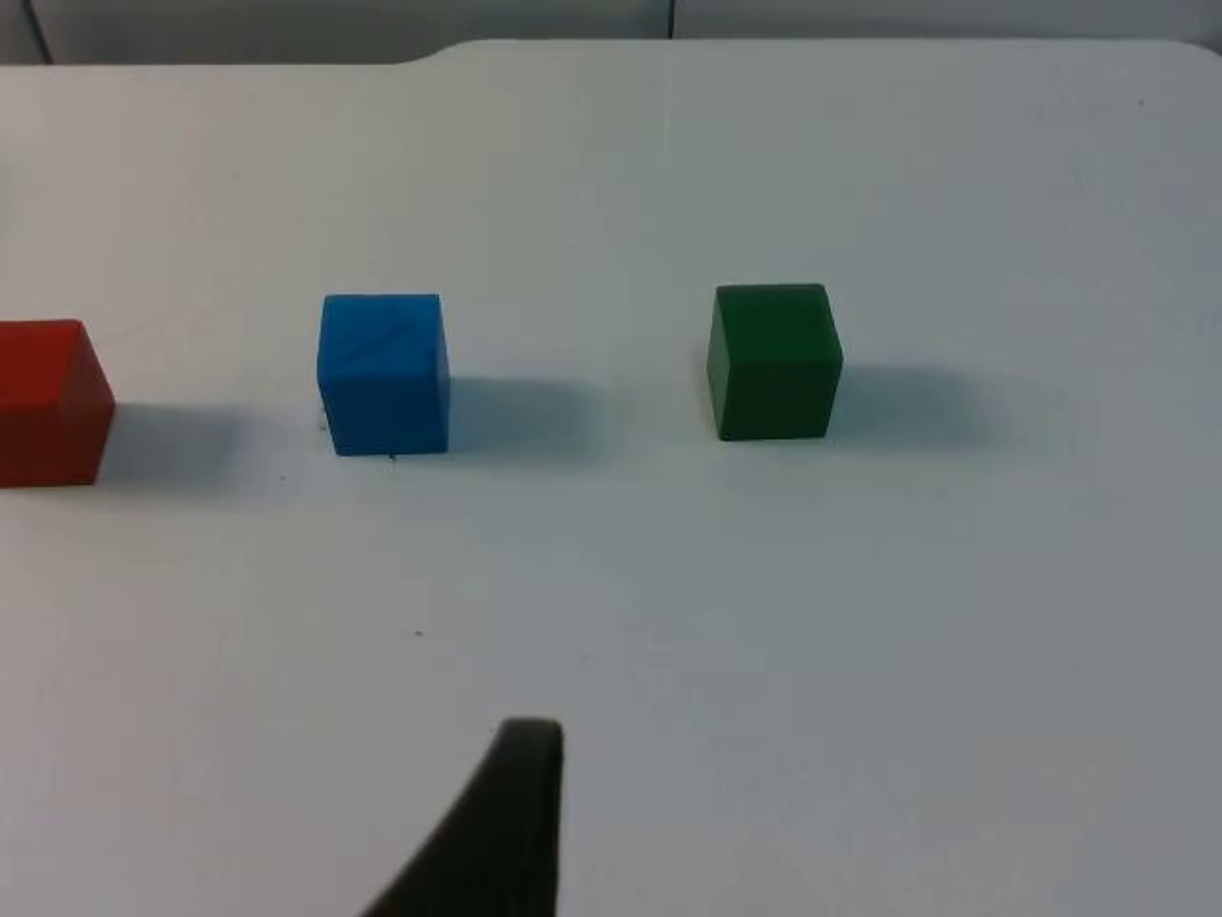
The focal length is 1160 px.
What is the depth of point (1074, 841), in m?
0.403
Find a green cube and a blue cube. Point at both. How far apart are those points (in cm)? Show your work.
Green cube: at (774, 362), depth ≈ 48.4 cm
Blue cube: at (386, 373), depth ≈ 47.3 cm
Offset across the image ≈ 15.9 cm
Depth offset = 48.4 − 47.3 = 1.1 cm
Straight-line distance = √(offset across the image² + depth offset²) = √(15.9² + 1.1²) = 15.9 cm
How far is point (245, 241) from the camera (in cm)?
60.1
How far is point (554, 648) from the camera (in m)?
0.447
